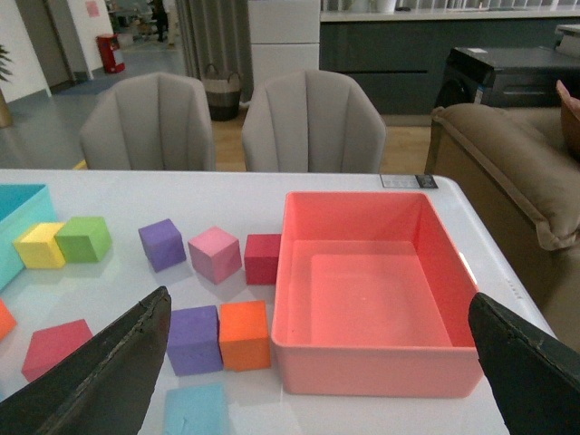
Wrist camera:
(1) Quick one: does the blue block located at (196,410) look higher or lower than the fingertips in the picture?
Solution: Lower
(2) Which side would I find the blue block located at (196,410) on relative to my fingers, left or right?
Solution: Left
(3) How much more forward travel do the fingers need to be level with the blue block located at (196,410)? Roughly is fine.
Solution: Roughly 0.14 meters
